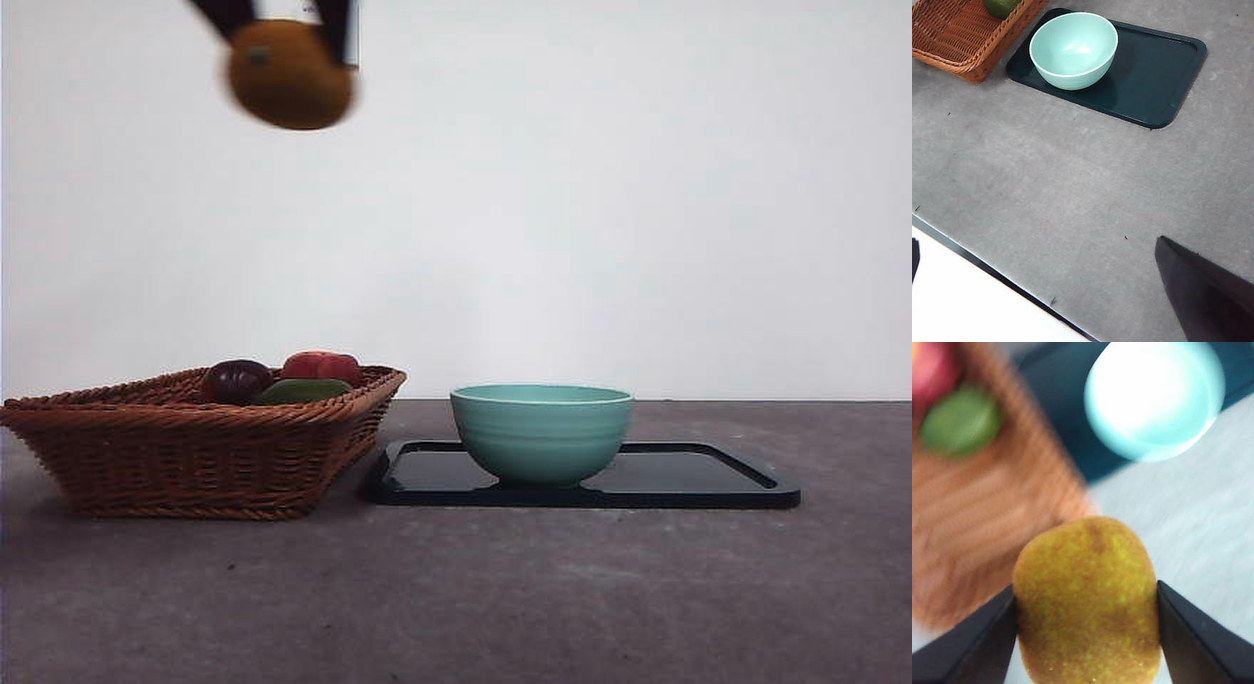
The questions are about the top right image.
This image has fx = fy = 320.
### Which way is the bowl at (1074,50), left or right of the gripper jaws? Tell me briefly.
Right, judging by the image.

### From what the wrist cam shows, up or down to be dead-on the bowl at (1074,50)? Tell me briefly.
Camera frame says up.

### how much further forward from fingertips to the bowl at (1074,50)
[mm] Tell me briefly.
422 mm more.

